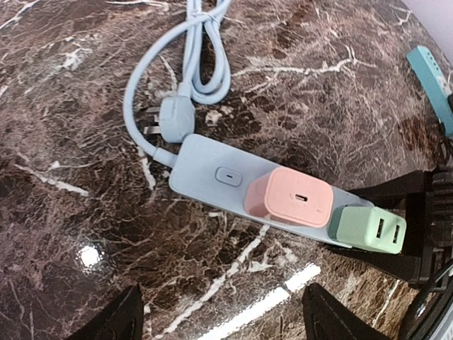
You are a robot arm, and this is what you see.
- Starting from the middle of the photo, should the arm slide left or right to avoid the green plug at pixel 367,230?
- left
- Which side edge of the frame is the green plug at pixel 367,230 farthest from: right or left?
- left
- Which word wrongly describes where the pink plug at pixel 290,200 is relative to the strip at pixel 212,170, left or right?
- left
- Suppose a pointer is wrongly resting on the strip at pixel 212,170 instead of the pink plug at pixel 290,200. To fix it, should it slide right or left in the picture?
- right
